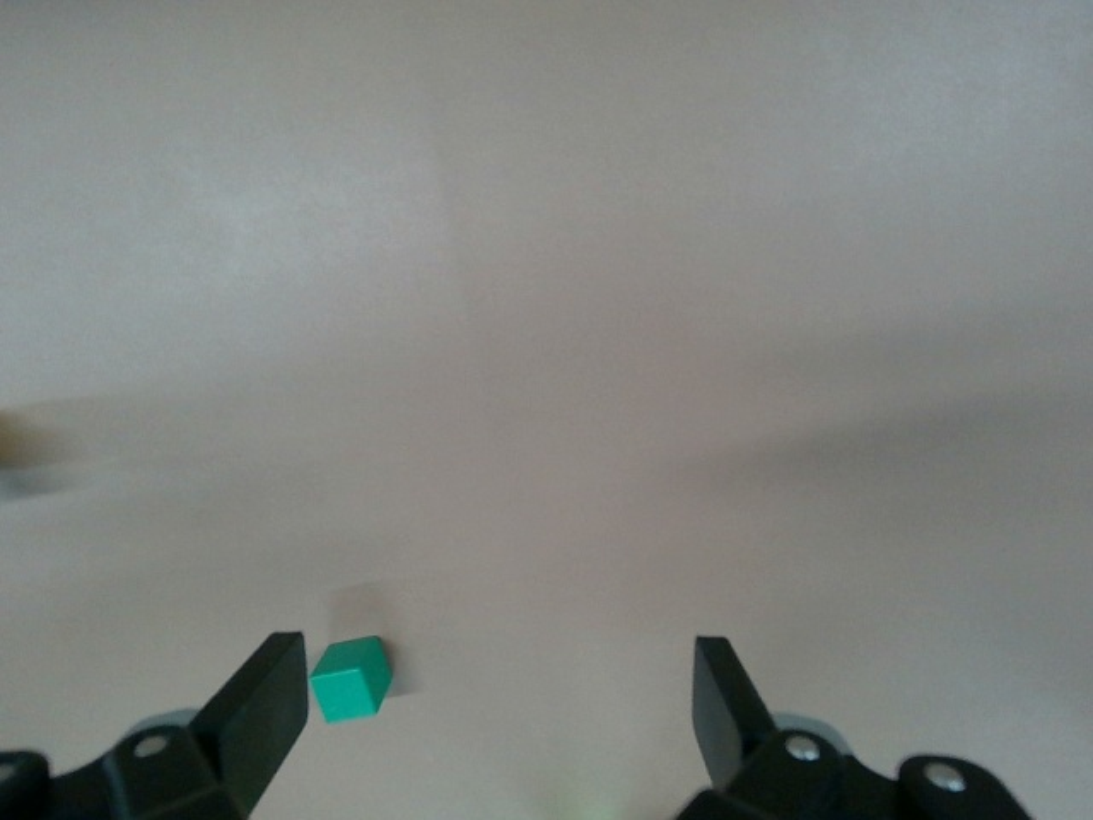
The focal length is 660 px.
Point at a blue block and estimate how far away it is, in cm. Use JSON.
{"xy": [350, 679], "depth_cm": 56.2}
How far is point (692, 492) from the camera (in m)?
0.561
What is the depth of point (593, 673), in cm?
61.0
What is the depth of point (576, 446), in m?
0.555
